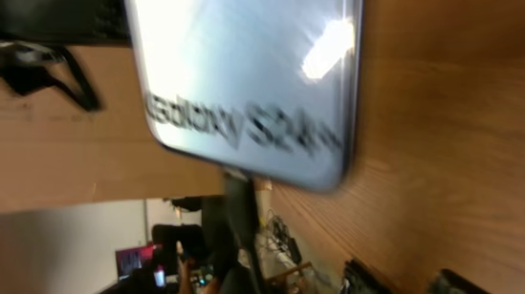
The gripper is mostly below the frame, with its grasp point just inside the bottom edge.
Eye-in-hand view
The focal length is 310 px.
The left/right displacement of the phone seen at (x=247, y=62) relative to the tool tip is 1.3 centimeters left.
